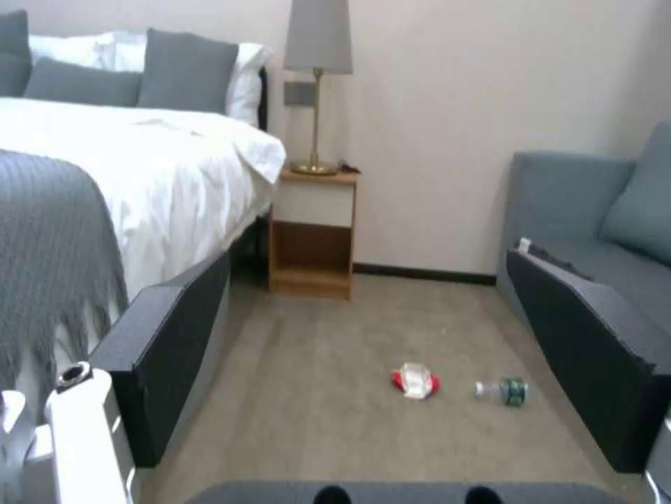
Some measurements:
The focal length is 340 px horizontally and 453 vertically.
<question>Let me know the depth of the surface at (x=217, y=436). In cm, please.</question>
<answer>90.4</answer>
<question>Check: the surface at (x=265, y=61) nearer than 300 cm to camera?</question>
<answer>Yes</answer>
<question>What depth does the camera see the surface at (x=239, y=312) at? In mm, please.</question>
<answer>1484</answer>
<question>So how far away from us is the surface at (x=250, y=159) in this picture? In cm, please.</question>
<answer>126.1</answer>
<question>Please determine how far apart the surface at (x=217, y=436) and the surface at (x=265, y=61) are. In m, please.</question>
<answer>1.351</answer>
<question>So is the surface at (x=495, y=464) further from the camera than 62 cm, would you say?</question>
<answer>Yes</answer>
